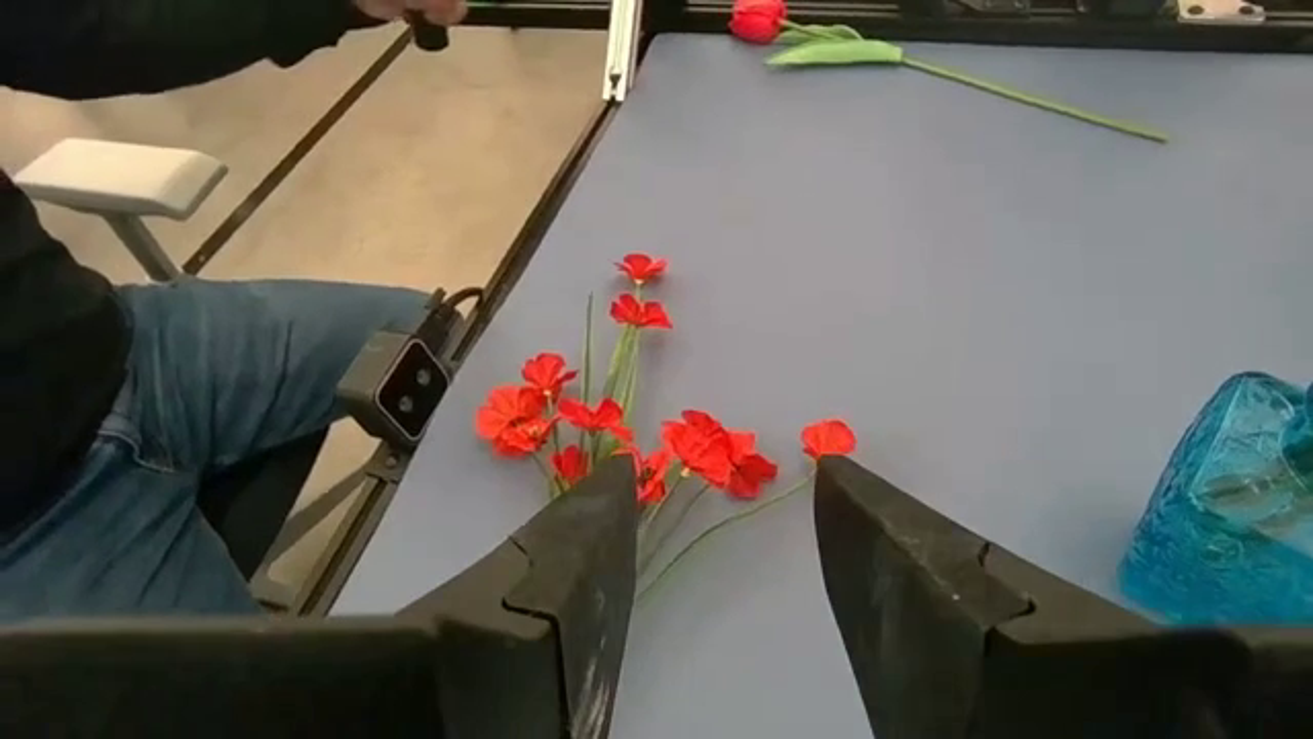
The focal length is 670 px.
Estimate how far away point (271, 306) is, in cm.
75.4
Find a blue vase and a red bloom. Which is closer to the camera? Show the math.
Blue vase: pixel (1219, 555), depth: about 21.2 cm
Red bloom: pixel (827, 434), depth: about 31.2 cm
Comparison: 21.2 < 31.2
Closer to the camera: blue vase
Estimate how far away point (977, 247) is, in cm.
39.4
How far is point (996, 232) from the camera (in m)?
0.40
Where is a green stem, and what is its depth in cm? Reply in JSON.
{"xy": [928, 68], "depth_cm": 50.1}
